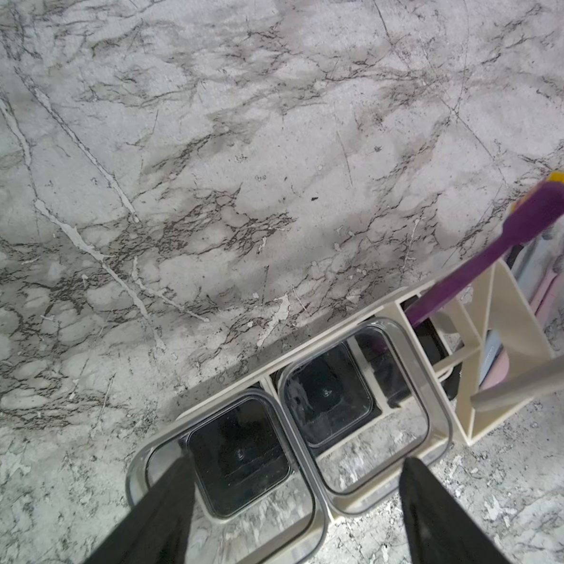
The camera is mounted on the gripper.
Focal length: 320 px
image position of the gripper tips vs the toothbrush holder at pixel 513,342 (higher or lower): lower
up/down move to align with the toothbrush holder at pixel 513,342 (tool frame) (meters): down 0.026
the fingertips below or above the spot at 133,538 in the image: above
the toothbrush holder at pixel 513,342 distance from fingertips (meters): 0.171
